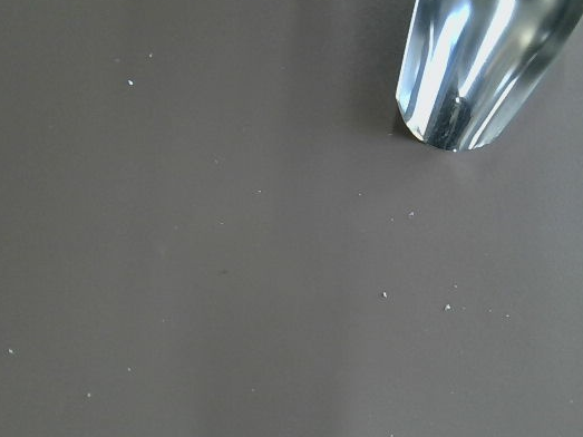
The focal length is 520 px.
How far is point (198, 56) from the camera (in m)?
0.354
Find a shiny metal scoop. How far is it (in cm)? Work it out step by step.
Location: (488, 46)
Opposite edges: (409, 27), (552, 61)
Span in pixels = sqrt((552 - 409)^2 + (61 - 27)^2) = 147 px
Actual span: about 8.9 cm
Distance from the camera = focal length * actual span / span in pixels = 520 * 8.9 / 147 = 31.5 cm
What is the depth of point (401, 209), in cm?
33.3
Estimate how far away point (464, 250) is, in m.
0.328
